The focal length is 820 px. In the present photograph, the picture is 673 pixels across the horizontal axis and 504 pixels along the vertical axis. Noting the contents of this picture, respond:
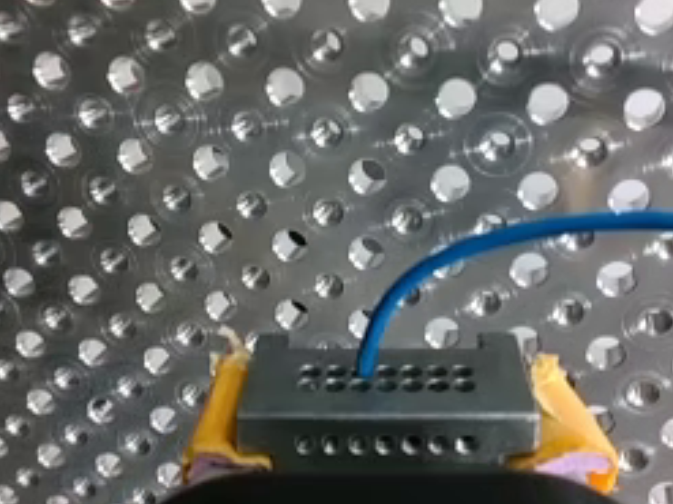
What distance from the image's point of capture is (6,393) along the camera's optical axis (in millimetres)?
254

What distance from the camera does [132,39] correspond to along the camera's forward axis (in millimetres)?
198

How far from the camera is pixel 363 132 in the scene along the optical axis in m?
0.192

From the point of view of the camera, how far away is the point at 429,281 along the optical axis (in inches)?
7.98

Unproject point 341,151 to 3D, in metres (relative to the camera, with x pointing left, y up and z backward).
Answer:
(-0.001, 0.024, -0.196)

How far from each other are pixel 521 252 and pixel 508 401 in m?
0.087

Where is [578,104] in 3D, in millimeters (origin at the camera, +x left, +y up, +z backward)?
(-53, 32, -177)

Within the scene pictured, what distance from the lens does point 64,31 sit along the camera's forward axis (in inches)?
7.96

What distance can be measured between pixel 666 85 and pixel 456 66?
44 millimetres

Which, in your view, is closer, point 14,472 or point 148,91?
point 148,91

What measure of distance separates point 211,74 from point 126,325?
7.9 cm

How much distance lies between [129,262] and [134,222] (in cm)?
1.2

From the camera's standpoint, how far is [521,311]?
0.655 feet

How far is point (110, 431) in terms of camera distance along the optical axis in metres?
0.249

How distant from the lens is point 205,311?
22.4cm

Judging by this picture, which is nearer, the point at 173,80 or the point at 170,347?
the point at 173,80

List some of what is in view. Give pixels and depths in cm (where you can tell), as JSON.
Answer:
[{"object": "blue cable", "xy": [608, 222]}, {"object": "grey block", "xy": [390, 380], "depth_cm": 11.8}]
